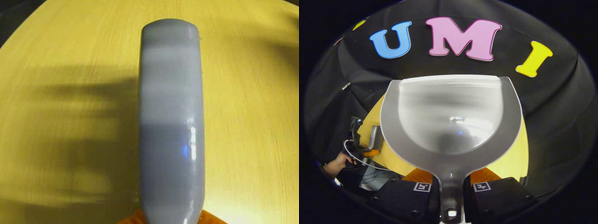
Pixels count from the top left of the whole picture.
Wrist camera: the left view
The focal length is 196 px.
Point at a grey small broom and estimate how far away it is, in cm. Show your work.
Location: (171, 123)
Endpoints: (140, 179), (204, 178)
Size in pixels = √((204 − 140)² + (179 − 178)²) = 64 px
Real size ≈ 3.0 cm
Distance = focal length × real size ÷ size in pixels = 196 × 3.0 ÷ 64 = 9.2 cm
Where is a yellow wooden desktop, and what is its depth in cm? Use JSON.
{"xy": [272, 142], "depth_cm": 18.2}
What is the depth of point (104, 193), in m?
0.140
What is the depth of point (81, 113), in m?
0.169
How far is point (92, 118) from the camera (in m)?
0.168
